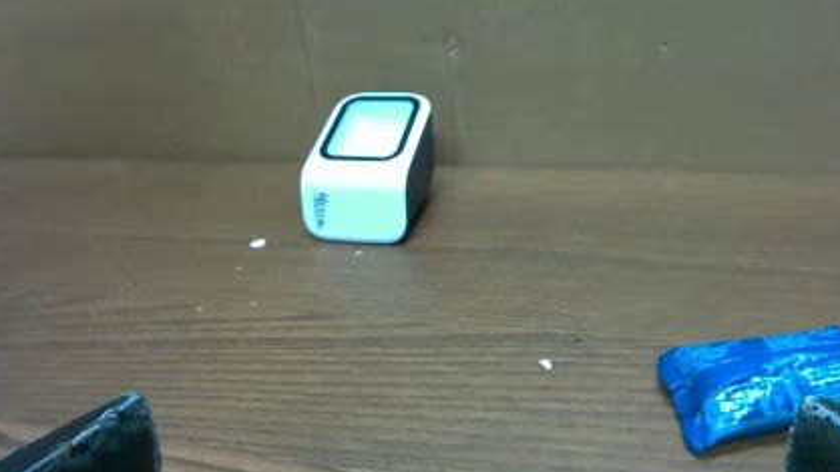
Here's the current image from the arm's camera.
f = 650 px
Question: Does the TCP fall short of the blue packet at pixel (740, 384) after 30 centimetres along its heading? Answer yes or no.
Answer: No.

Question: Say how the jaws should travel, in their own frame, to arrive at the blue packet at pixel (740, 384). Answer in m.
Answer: right by 0.132, down by 0.147, forward by 0.180

